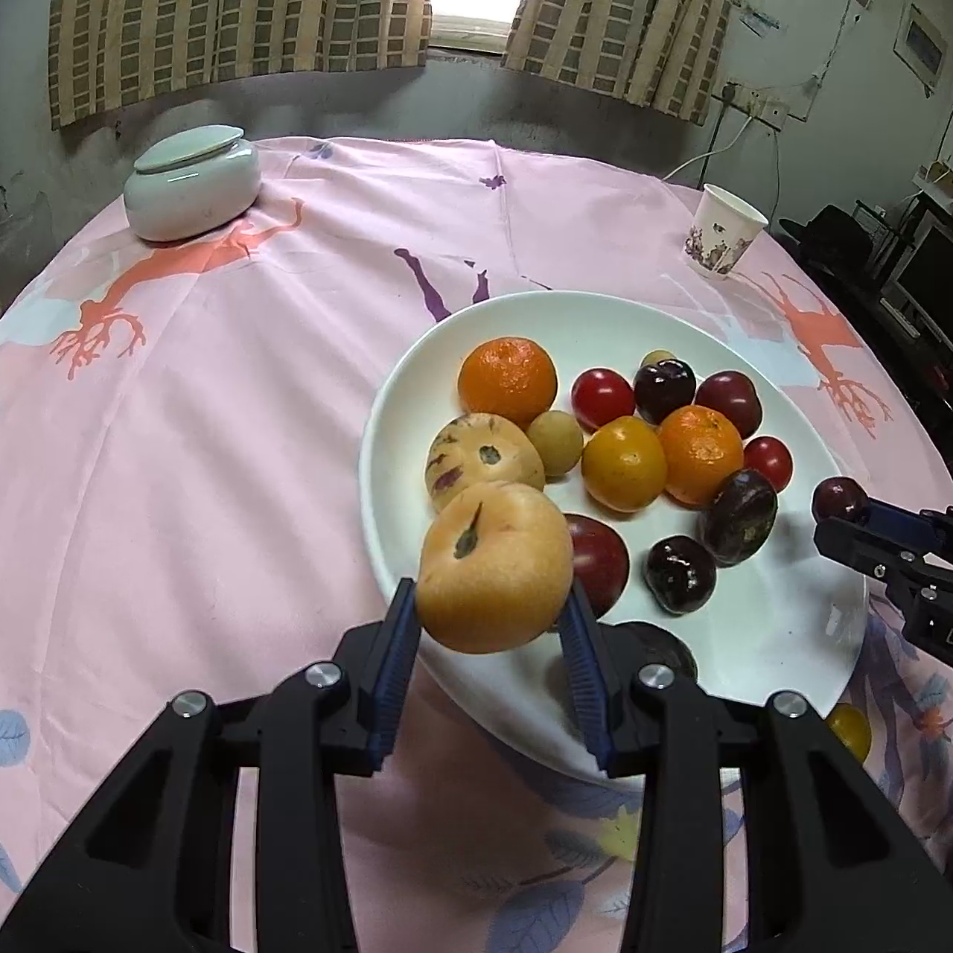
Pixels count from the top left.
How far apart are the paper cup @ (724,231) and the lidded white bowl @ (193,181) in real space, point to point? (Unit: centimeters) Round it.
The distance is about 47 cm.

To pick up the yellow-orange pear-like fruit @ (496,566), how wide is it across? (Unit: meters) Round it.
I'd put it at 0.04 m.

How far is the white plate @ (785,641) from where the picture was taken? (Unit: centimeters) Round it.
It's 17 cm away.

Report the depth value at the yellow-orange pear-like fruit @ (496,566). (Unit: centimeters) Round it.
I'd estimate 10 cm.

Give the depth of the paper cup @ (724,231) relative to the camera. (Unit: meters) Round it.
I'd say 0.34 m.

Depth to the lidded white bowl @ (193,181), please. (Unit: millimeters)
It's roughly 262 mm from the lens.

